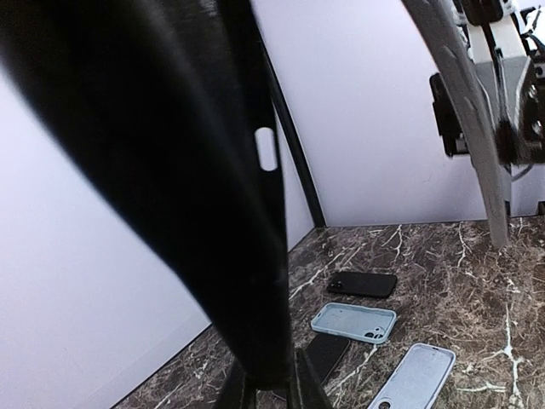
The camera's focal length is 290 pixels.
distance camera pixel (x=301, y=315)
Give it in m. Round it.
It's 0.57 metres away.
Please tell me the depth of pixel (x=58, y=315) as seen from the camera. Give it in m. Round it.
About 0.42 metres.
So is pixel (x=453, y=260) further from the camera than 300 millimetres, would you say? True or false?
True
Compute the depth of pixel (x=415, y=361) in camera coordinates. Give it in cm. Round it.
Somewhere near 35 centimetres.
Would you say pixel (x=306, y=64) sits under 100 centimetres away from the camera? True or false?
True
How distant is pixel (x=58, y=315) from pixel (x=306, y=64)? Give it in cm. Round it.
It comes to 91 centimetres.
